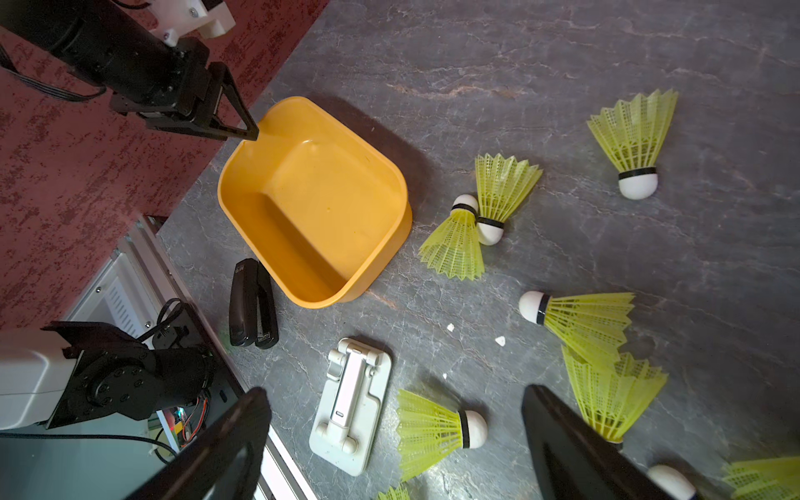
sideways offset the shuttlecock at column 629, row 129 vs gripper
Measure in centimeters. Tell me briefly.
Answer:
Best guess: 20.1 cm right.
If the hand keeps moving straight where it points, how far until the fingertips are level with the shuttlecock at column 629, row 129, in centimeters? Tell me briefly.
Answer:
19.7 cm.
